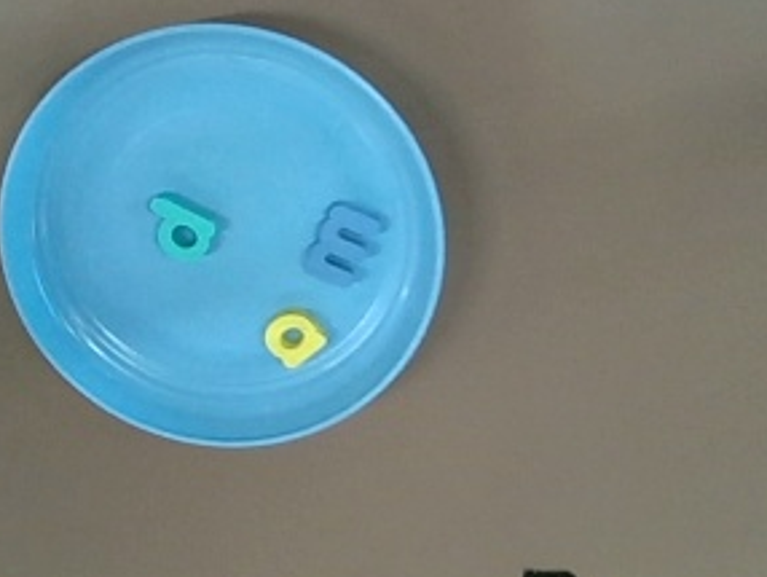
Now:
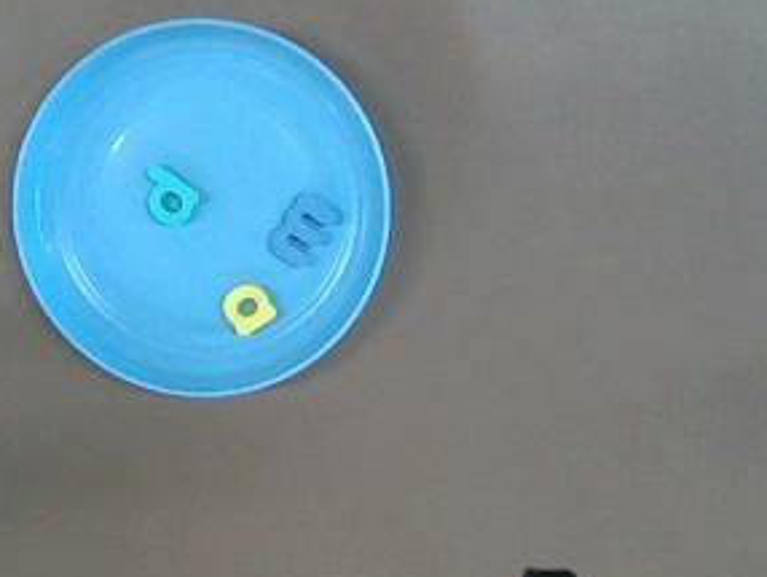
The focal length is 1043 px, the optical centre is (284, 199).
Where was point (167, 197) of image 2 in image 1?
[178, 231]
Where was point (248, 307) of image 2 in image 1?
[292, 337]
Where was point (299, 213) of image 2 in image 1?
[335, 228]
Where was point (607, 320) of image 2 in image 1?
[719, 298]
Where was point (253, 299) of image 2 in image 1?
[297, 328]
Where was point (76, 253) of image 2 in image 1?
[87, 303]
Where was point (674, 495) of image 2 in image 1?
out of view
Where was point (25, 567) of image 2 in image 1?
out of view
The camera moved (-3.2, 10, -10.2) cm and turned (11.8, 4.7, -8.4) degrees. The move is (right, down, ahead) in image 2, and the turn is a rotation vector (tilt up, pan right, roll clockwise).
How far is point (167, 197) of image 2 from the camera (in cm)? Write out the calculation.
Same point in image 1: (178, 231)
Lens distortion: small
With the camera's turn undone = (178, 231) rotated by (-11.8, -4.7, 8.4) degrees = (67, 428)
Parallax in y = 428 - 197 = 231 px
Pixels from centre = 428 - 199 = 229 px
Depth = (focal length * move down - pixels from centre * move ahead) / parallax = (1043 * 10 - 229 * (-10.2)) / 231 = (10430 - (-2335.8)) / 231 = 12765.8 / 231 = 55.3 cm
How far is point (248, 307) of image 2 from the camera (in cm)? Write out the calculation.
Same point in image 1: (292, 337)
Lens distortion: small
With the camera's turn undone = (292, 337) rotated by (-11.8, -4.7, 8.4) degrees = (167, 558)
Parallax in y = 558 - 307 = 251 px
Pixels from centre = 558 - 199 = 359 px
Depth = (focal length * move down - pixels from centre * move ahead) / parallax = (1043 * 10 - 359 * (-10.2)) / 251 = (10430 - (-3661.8)) / 251 = 14091.8 / 251 = 56.1 cm
